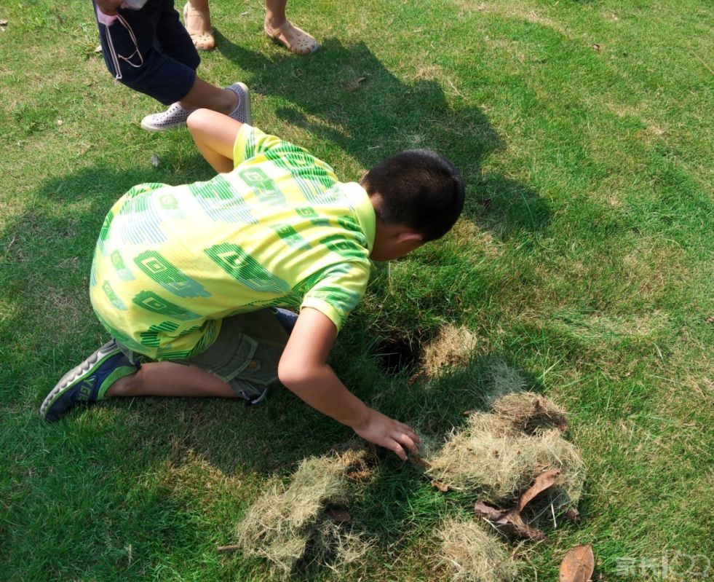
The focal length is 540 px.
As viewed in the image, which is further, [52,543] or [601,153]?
[601,153]

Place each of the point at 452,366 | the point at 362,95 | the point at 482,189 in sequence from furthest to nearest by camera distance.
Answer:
the point at 362,95 > the point at 482,189 > the point at 452,366

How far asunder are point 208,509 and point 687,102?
173 inches

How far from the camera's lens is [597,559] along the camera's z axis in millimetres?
2018

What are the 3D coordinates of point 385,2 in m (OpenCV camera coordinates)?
(0.25, -2.55, 4.81)

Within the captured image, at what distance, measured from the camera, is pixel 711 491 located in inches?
86.8

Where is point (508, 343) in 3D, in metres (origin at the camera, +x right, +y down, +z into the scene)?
(0.74, 0.26, 2.65)

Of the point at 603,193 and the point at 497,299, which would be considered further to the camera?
the point at 603,193

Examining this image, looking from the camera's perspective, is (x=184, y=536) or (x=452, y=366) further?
(x=452, y=366)

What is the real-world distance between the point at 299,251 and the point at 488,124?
244cm

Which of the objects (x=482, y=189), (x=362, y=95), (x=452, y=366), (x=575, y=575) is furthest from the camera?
(x=362, y=95)

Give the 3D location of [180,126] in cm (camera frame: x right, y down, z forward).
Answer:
(-116, -108, 359)

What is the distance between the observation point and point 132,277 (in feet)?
6.42

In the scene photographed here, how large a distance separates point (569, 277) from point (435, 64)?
217 centimetres

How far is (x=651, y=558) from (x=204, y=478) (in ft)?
5.71

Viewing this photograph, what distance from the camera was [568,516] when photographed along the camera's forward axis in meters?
2.08

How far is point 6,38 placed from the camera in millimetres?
4371

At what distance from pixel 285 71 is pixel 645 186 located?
266cm

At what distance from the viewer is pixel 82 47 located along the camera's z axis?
4.26 m

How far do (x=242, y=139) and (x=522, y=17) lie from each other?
143 inches

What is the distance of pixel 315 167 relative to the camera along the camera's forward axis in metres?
2.14

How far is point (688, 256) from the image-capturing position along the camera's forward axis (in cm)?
310

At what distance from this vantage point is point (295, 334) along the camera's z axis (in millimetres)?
1712
